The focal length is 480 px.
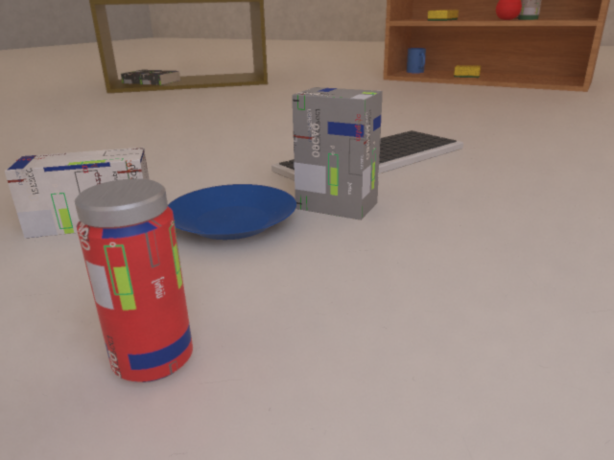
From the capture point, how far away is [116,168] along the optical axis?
1.928ft

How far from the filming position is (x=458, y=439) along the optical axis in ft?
1.02

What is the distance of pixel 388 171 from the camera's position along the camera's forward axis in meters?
0.81

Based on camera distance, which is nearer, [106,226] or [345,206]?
[106,226]

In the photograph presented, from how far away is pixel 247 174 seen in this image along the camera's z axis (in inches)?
31.83

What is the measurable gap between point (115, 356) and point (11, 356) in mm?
112

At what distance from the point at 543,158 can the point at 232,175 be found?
554 mm

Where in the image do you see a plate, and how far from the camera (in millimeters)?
(231, 210), 658 millimeters

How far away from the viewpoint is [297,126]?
61.6cm

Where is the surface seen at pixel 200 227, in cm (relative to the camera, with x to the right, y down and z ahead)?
(-13.5, -0.3, 60.9)

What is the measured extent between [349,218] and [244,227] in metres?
0.14

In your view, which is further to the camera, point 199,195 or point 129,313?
point 199,195

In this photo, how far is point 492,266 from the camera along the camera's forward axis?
0.51 m

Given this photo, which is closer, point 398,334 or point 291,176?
point 398,334

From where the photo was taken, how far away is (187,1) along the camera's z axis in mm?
1569

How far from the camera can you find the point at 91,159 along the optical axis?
0.59m

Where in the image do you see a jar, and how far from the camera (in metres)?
[135,277], 0.320 metres

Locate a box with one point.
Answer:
[61,182]

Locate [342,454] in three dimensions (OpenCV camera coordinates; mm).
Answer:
(23, 142, 302)

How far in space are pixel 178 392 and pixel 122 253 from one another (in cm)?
11.6
